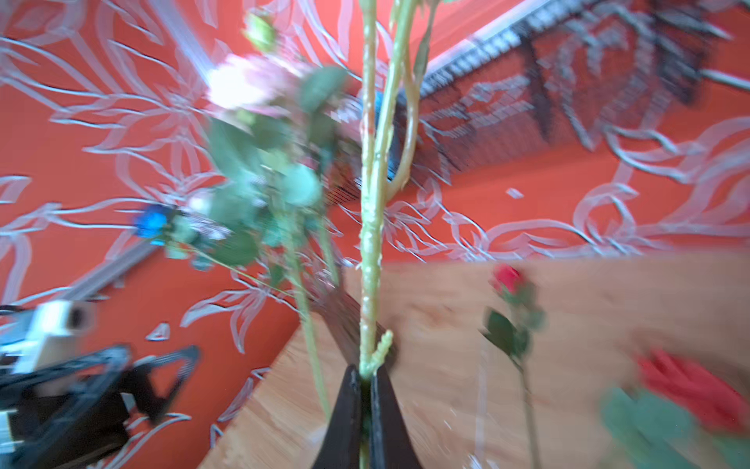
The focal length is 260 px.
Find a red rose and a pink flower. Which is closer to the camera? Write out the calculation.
Red rose: at (506, 277), depth ≈ 48.0 cm
Pink flower: at (248, 80), depth ≈ 20.7 cm
Depths: 20.7 < 48.0
Closer: pink flower
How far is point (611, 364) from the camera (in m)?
0.342
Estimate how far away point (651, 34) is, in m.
0.309
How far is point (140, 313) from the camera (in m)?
0.584
